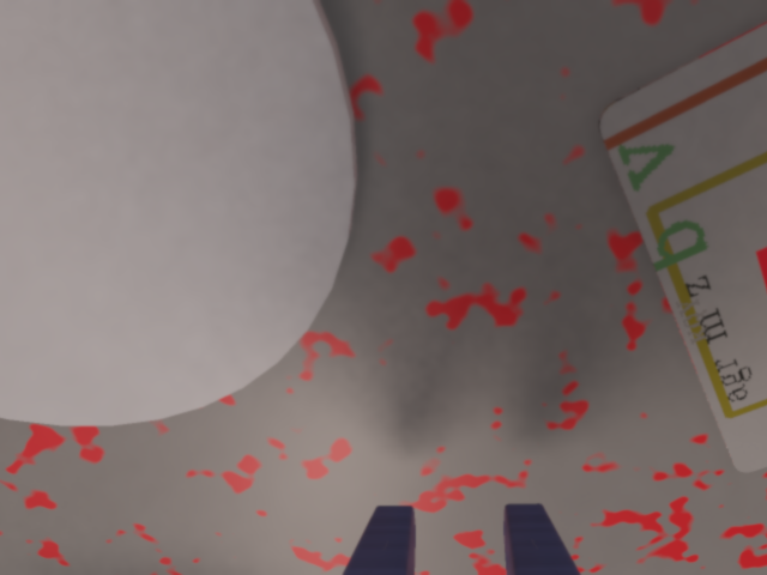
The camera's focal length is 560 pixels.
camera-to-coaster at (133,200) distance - 8.0 cm.
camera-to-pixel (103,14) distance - 6.8 cm.
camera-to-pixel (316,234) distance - 8.4 cm.
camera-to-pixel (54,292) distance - 8.8 cm.
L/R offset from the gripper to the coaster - Left by 4.7 cm.
